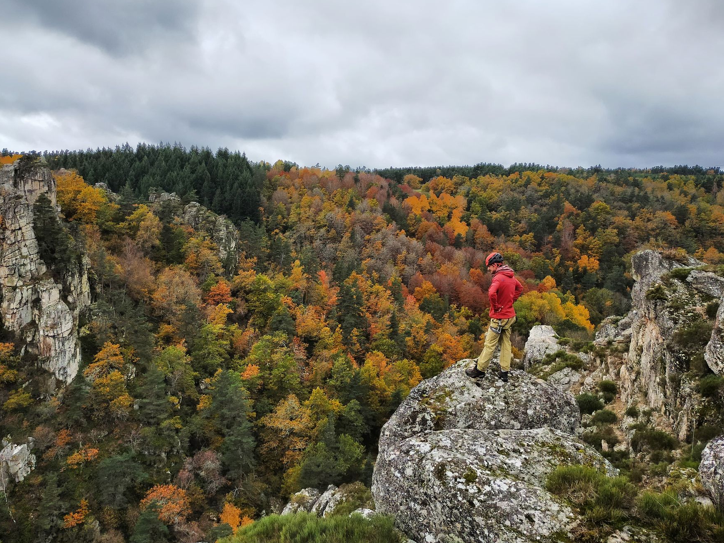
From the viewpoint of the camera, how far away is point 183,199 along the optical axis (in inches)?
3020

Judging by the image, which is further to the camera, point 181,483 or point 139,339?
point 139,339

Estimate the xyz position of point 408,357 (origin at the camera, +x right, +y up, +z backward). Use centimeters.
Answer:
(755, -1404, -6183)

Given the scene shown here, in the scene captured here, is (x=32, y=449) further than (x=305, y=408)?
No

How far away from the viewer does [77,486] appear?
1325 inches

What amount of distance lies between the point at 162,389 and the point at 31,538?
46.0 feet

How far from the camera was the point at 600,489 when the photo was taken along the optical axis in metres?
5.99

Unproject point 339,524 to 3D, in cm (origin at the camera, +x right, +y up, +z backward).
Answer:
(-44, -476, -724)

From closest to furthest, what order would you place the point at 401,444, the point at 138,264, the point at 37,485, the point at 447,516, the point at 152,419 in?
the point at 447,516 → the point at 401,444 → the point at 37,485 → the point at 152,419 → the point at 138,264

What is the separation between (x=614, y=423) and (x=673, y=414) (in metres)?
3.45

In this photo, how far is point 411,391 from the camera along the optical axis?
34.6 ft

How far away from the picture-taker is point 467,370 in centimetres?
1010

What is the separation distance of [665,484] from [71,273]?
174 ft

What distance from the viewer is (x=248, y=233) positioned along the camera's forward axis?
72.3 metres

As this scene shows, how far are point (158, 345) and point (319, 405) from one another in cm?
2208

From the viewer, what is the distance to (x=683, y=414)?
14.0 metres

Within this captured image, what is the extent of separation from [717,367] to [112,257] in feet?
207

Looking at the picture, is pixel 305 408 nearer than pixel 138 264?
Yes

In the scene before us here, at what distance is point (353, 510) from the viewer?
10.4 metres

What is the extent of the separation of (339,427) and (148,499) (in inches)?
824

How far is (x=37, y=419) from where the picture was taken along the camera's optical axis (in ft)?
117

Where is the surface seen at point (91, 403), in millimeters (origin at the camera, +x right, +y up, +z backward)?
(-28319, -13702, -38985)

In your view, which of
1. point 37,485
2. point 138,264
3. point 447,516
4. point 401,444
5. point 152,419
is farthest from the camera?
point 138,264
